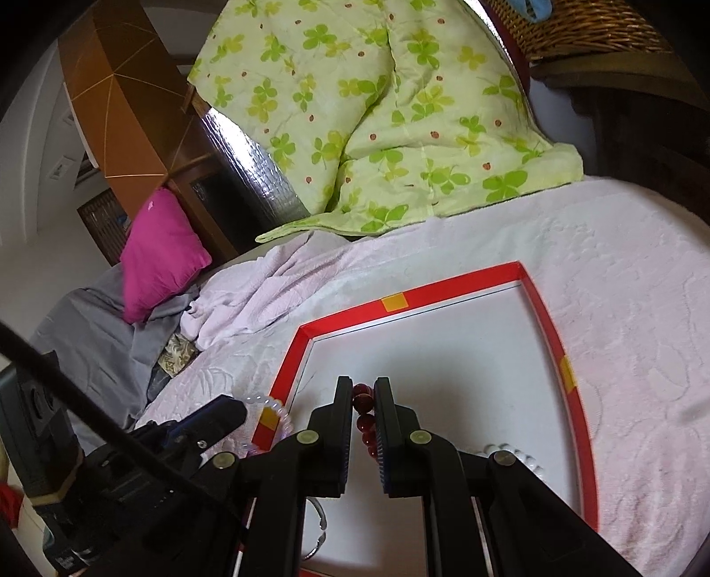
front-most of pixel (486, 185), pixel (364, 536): pixel (364, 536)
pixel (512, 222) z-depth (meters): 0.350
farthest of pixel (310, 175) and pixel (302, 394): pixel (310, 175)
